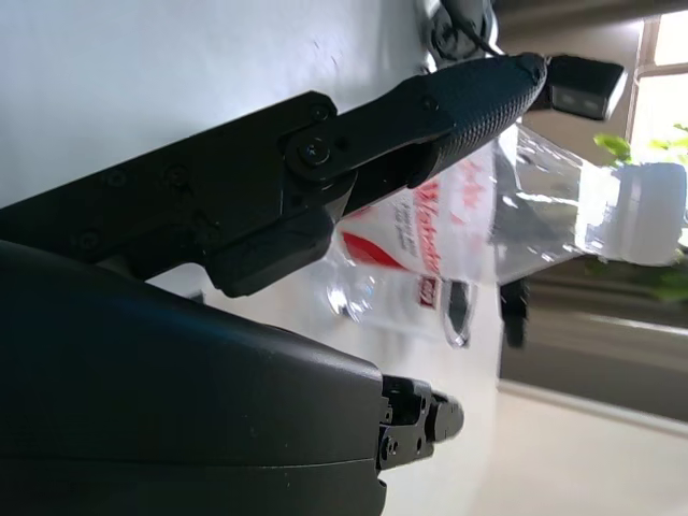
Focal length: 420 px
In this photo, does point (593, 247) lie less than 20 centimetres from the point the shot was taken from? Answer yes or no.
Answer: yes
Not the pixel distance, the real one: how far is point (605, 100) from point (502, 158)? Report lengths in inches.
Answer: About 7.7 inches.
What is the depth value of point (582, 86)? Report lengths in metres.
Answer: About 0.287 metres.
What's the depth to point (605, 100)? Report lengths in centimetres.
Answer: It's about 28.0 centimetres away.
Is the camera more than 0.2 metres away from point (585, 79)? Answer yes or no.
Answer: yes
